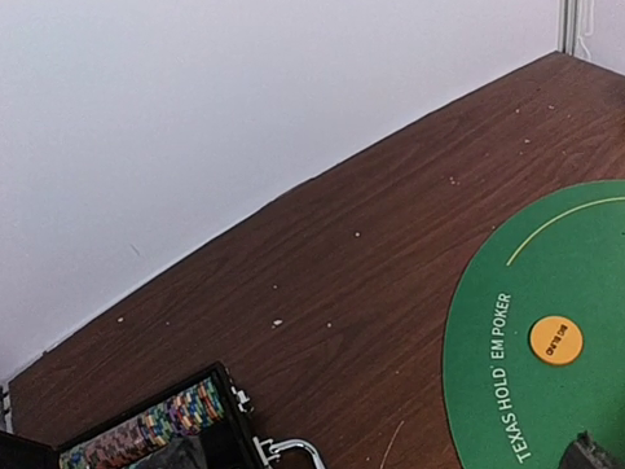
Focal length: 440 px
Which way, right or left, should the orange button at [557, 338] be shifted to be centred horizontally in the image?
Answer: left
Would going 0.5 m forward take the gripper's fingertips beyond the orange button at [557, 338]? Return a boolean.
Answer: true
